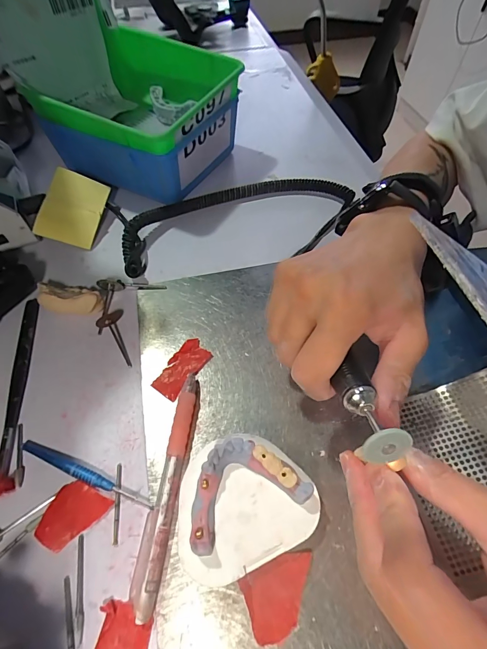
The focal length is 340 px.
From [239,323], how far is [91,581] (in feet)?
0.610

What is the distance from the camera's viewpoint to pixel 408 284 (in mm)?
193

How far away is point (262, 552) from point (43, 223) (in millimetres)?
314

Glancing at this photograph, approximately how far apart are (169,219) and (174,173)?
0.143ft

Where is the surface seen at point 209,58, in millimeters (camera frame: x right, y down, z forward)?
(-35, -275, 349)

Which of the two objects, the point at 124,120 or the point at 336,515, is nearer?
the point at 336,515

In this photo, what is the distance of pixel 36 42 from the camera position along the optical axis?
306 millimetres

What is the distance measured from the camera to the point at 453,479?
0.469 feet

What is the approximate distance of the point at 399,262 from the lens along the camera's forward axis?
7.84 inches

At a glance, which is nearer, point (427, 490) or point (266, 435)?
point (427, 490)

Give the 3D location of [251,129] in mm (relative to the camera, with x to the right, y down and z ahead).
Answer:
(11, -274, 477)

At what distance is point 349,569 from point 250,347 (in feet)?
0.491

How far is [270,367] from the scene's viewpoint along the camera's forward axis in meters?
0.253

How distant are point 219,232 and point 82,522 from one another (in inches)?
10.29

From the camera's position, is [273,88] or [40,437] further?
[273,88]

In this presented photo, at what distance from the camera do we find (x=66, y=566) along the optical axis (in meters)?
0.190

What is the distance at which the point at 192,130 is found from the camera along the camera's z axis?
324 millimetres

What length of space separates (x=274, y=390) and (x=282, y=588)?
0.369 feet

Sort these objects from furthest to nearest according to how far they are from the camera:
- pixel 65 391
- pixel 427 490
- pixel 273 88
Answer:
pixel 273 88 > pixel 65 391 > pixel 427 490

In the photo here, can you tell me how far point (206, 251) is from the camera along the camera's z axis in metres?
0.323

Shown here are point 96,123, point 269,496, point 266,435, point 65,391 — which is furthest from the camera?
point 96,123

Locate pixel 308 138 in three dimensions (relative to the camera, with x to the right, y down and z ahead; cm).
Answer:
(10.1, -29.1, 52.8)

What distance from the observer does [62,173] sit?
327 mm
